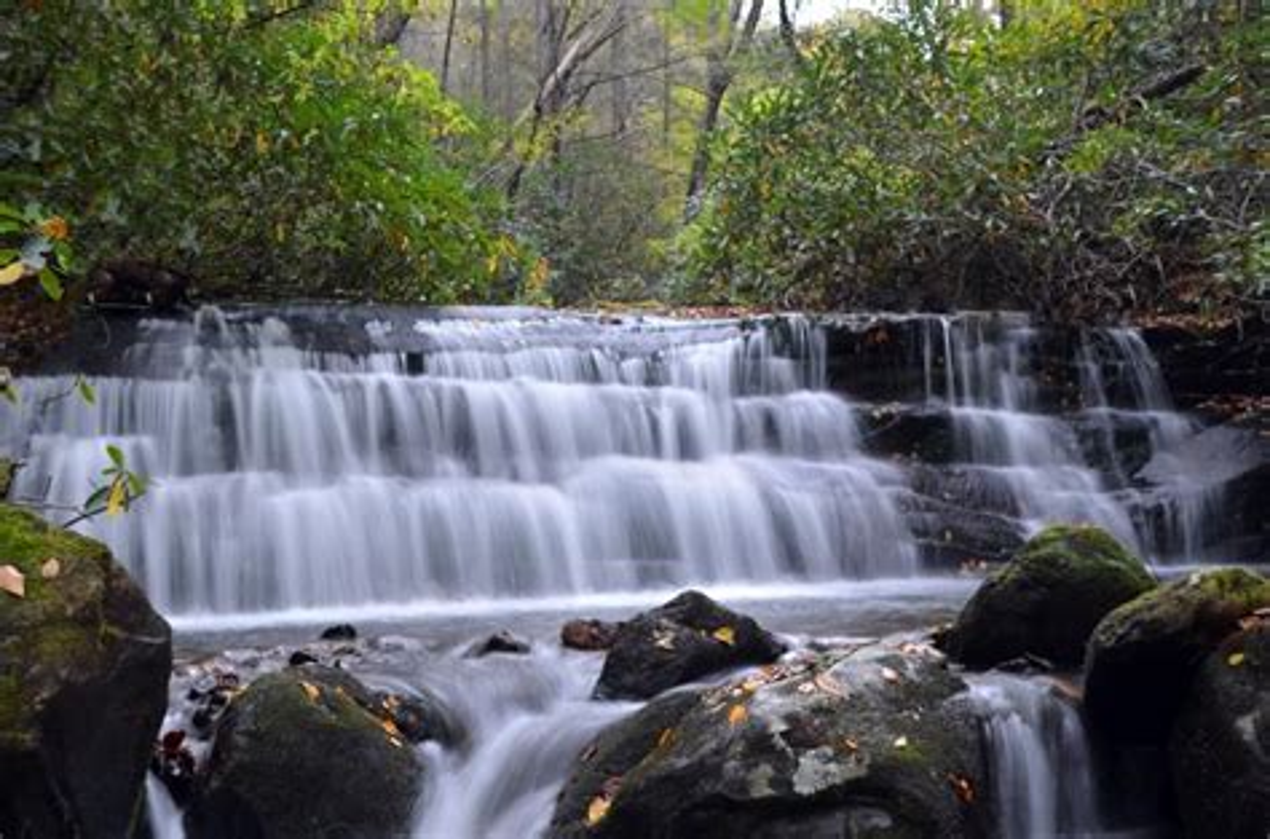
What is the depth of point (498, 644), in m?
5.68
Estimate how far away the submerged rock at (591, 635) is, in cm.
581.2
